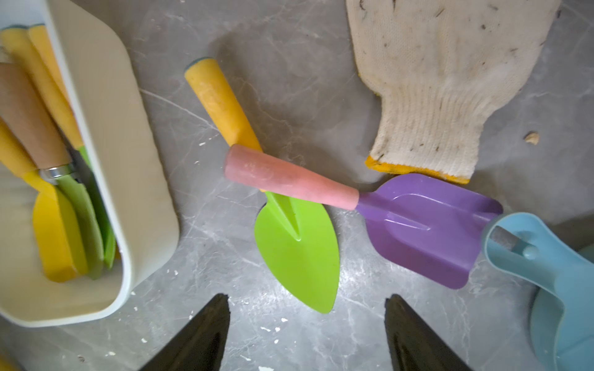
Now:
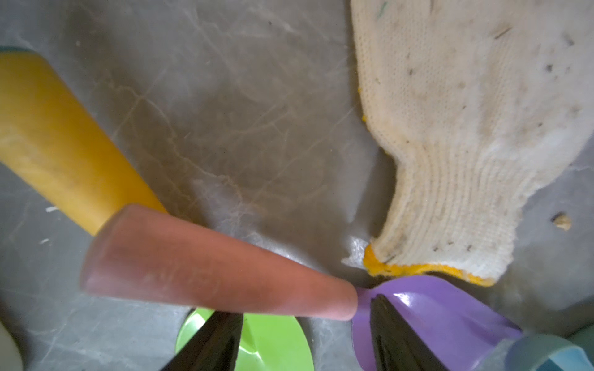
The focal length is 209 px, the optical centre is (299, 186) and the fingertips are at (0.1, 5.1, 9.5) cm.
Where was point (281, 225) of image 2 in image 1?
[315, 148]
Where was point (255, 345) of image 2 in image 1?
[300, 232]
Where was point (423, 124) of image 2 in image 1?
[398, 74]
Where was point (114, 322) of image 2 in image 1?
[222, 213]
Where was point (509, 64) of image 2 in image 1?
[447, 29]
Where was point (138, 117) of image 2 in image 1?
[243, 92]
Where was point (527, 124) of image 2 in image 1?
[474, 64]
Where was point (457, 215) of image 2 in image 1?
[424, 126]
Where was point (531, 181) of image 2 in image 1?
[488, 104]
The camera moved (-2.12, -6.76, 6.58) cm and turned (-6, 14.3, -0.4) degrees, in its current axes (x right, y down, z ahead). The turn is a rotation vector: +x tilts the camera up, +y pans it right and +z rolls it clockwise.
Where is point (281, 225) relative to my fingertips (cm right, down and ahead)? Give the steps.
In image 1: (315, 148)
Lens distortion: small
Without the rotation = (315, 148) rotated by (6, -14.3, 0.4) degrees = (262, 124)
Parallax in y = 124 - 225 = -101 px
Pixels from centre = 124 - 186 = -62 px
Depth = (focal length * move down - pixels from centre * move ahead) / parallax = (209 * (-6.76) - (-62) * 6.58) / (-101) = (-1412.84 - (-407.96)) / (-101) = -1004.88 / (-101) = 9.9 cm
Right of the camera ~ -0.9 cm
Down from the camera ~ 1.7 cm
From the fingertips = (right, down, depth) - fingertips = (-0.9, 1.7, 9.9) - (0.1, 5.1, 9.5) = (-1.0, -3.4, 0.4) cm
Would closing now pinch that exact spot? no
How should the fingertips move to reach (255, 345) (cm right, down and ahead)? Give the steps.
In image 1: (300, 232)
Lens distortion: small
Without the rotation = (300, 232) rotated by (6, -14.3, 0.4) degrees = (247, 210)
Parallax in y = 210 - 345 = -135 px
Pixels from centre = 210 - 186 = 24 px
Depth = (focal length * move down - pixels from centre * move ahead) / parallax = (209 * (-6.76) - 24 * 6.58) / (-135) = (-1412.84 - 157.92) / (-135) = -1570.76 / (-135) = 11.6 cm
Right of the camera ~ -2.5 cm
Down from the camera ~ 8.3 cm
From the fingertips = (right, down, depth) - fingertips = (-2.5, 8.3, 11.6) - (0.1, 5.1, 9.5) = (-2.6, 3.2, 2.1) cm
Would closing now pinch that exact spot? no
